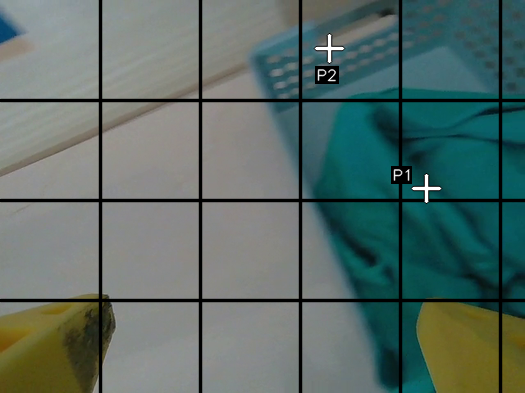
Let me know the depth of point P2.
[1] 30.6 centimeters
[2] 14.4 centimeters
1
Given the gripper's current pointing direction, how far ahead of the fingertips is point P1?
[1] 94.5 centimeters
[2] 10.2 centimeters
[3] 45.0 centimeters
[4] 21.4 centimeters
2
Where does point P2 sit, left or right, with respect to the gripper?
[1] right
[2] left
1
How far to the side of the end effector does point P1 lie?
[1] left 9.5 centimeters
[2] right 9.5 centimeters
2
